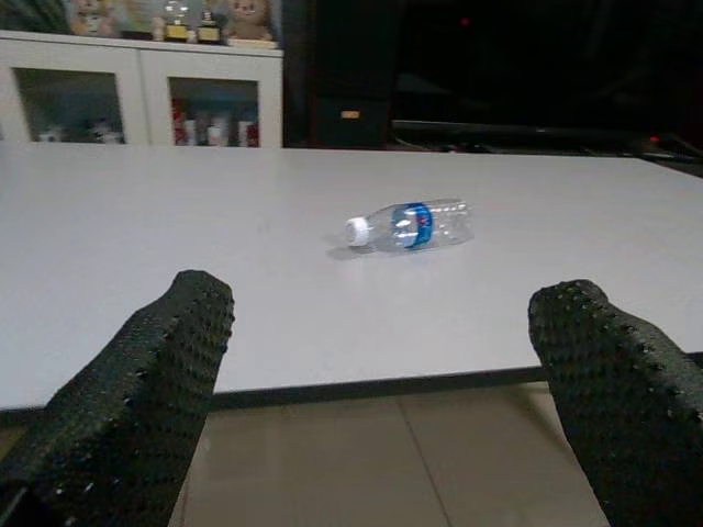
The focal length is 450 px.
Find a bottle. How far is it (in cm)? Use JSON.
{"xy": [441, 222], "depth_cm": 48.1}
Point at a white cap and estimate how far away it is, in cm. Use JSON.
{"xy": [357, 225], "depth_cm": 44.7}
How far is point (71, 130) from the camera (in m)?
1.116
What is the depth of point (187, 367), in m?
0.077
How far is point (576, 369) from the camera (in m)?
0.085
